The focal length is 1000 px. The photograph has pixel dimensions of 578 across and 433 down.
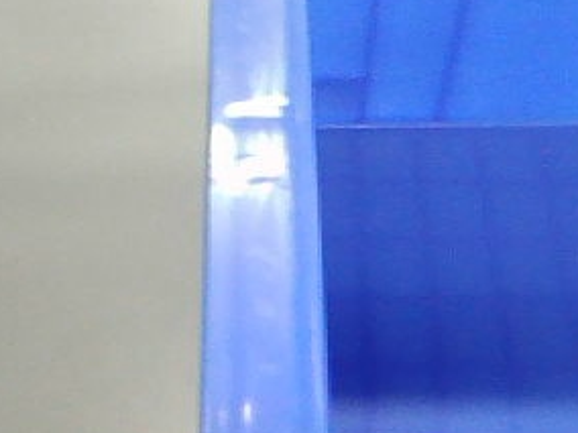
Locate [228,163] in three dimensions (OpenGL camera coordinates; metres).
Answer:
(-0.007, 0.006, -0.116)

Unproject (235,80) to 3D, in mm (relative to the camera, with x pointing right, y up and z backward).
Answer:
(-7, 17, -122)

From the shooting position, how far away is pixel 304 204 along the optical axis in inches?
4.69

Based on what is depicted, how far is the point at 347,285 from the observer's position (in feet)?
1.064

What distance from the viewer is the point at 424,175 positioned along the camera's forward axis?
33.8 centimetres

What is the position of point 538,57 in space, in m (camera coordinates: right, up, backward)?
(0.075, 0.048, -0.308)

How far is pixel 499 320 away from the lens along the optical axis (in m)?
0.312

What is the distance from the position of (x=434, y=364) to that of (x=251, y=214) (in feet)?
0.649

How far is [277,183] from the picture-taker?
11.6cm

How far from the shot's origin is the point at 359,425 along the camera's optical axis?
30.5cm

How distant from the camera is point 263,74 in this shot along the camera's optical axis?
0.124 metres

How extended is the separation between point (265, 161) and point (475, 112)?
0.212m

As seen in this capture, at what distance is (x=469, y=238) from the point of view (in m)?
0.319

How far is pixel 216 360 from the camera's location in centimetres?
11.4

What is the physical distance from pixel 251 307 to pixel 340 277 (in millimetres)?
221
